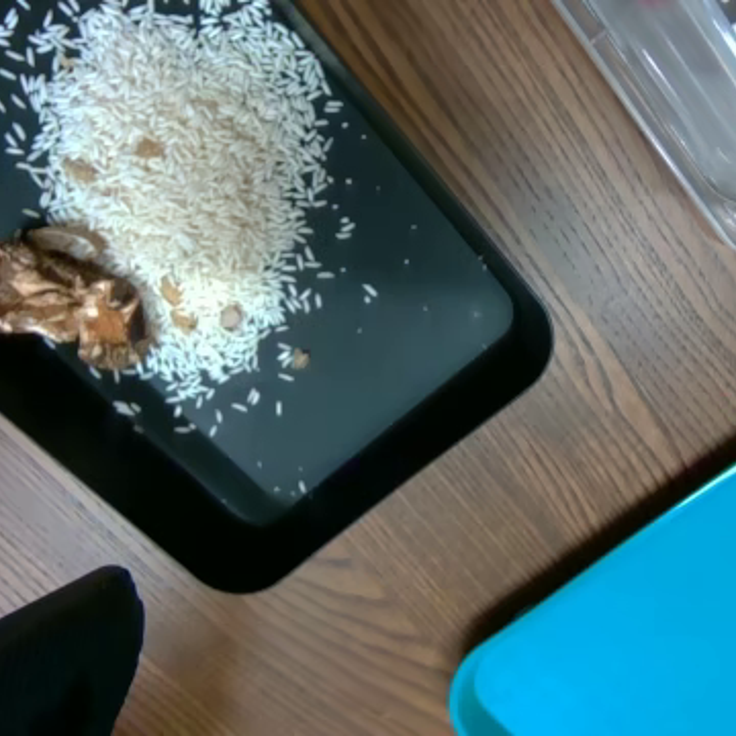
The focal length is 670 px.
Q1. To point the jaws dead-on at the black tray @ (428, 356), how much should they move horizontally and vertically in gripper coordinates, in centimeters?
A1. left by 1.5 centimeters, then down by 5.2 centimeters

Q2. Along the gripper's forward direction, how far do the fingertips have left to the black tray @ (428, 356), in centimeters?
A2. about 19.7 centimeters

